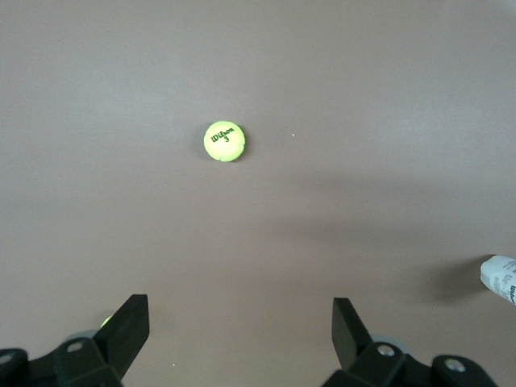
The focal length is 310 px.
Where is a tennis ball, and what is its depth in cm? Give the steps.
Position in the image: (224, 139)
Edges: (204, 141), (244, 141)
Span in pixels = 244 − 204 = 40 px
Real span ≈ 6.6 cm
Distance = focal length × real span ÷ span in pixels = 310 × 6.6 ÷ 40 = 51.1 cm
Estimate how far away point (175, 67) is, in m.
0.544
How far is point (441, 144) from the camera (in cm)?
57.4
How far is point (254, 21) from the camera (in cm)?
53.3
